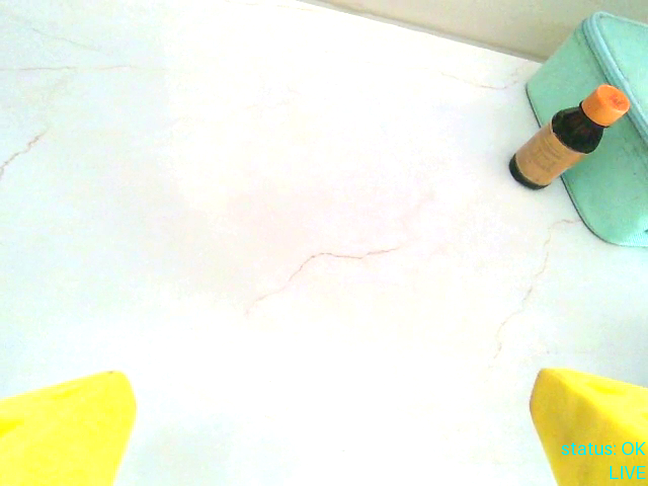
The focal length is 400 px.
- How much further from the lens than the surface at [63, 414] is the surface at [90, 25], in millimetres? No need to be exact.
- 258 millimetres
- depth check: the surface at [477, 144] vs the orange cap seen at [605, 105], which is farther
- the surface at [477, 144]
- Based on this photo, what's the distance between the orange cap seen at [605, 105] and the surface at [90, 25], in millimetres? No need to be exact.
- 420 millimetres
